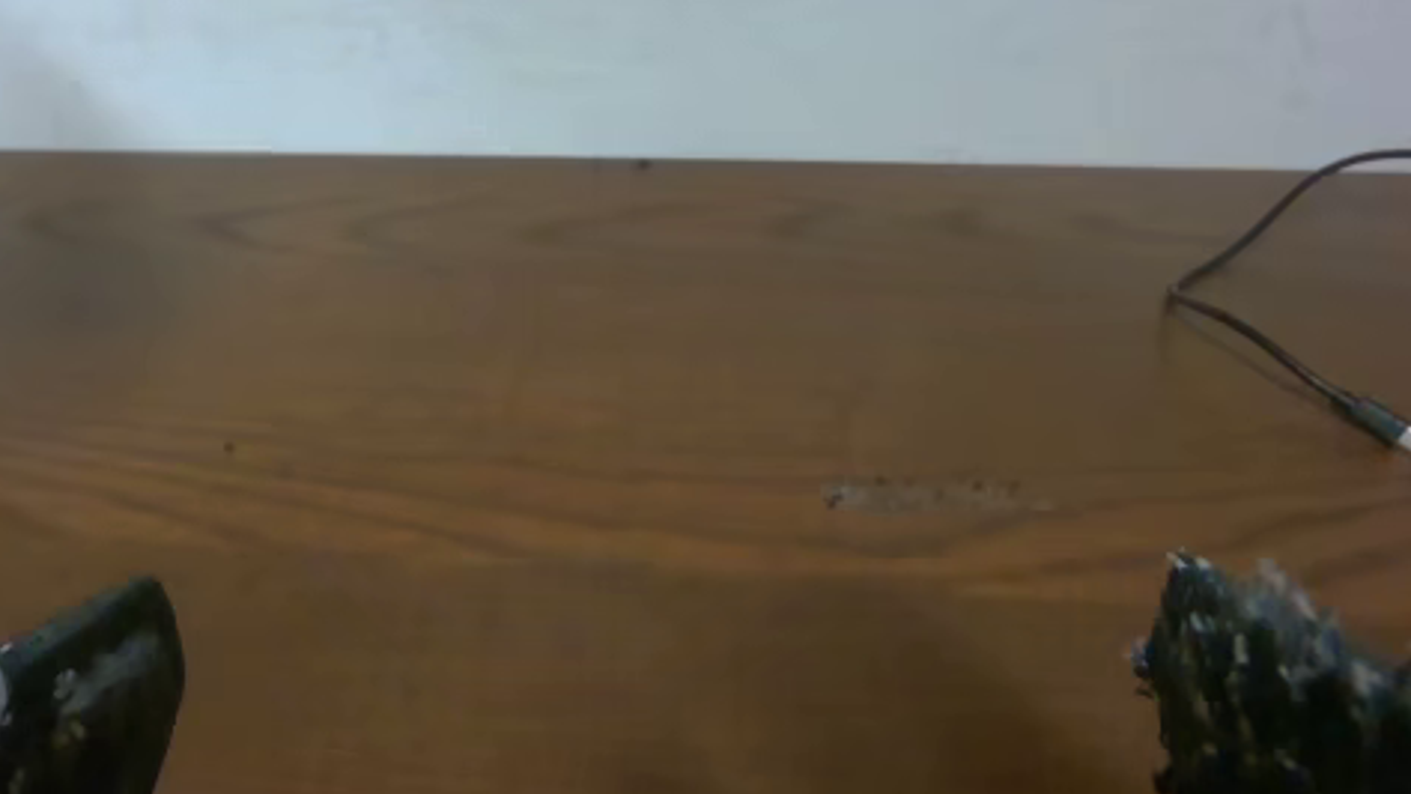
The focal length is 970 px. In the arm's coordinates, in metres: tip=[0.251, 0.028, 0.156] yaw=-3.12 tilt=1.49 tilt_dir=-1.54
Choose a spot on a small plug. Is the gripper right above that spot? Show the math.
Small plug: pixel (1391, 428)
Going straight down, the gripper lands: below the image
Offset right in the image ≈ 0.275 m
Offset up in the image ≈ 0.239 m
Image right, in the arm's axes = (cos(yaw), sin(yaw)) = (cos(-3.12), sin(-3.12)) = (-1.000, -0.022)
Image up, in the arm's axes = (-sin(yaw), cos(yaw)) = (0.022, -1.000)
Move = offset right × image right + offset up × image up = 0.275 × (-1.000, -0.022) + 0.239 × (0.022, -1.000) = (-0.270, -0.245) m
Goal = tip + move = (0.251, 0.028) + (-0.270, -0.245) = (-0.019, -0.217) m
Length of the move = √((-0.270)² + (-0.245)²) = 0.365 m
Lined up (within 0.02 m)? 0.365 ≥ 0.02, so no
